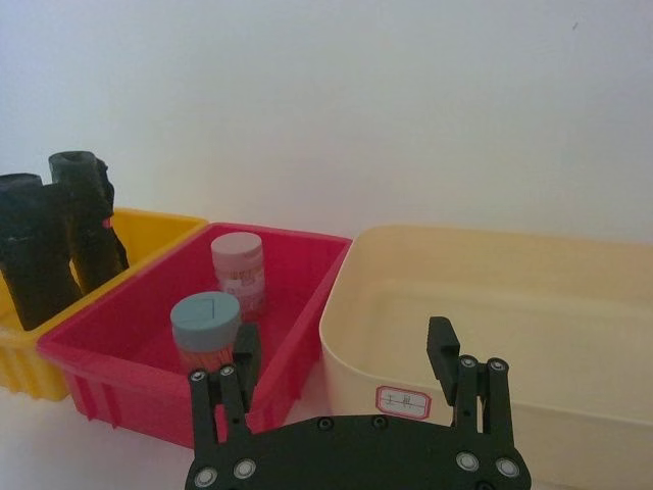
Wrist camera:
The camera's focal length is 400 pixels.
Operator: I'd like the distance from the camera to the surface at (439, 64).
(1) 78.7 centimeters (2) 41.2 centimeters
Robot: (2)
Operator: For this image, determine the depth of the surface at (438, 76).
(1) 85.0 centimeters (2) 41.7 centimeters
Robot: (2)
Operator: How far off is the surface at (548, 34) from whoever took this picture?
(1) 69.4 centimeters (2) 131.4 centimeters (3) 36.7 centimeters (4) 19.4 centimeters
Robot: (3)
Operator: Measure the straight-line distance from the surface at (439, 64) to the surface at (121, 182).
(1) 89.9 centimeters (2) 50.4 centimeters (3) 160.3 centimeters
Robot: (2)
